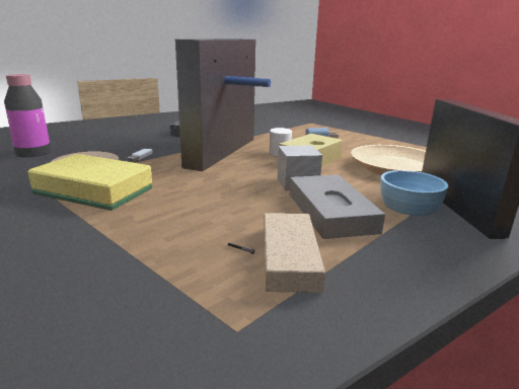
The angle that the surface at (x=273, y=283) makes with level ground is 90°.
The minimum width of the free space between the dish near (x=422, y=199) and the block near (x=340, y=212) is 0.03 metres.
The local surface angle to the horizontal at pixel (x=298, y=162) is 90°.
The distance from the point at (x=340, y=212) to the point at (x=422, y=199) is 0.10 metres.
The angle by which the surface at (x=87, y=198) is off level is 89°.
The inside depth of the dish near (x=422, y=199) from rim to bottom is 0.03 metres.
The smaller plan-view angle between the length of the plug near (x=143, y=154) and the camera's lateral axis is 71°.
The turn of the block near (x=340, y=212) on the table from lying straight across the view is 78°.
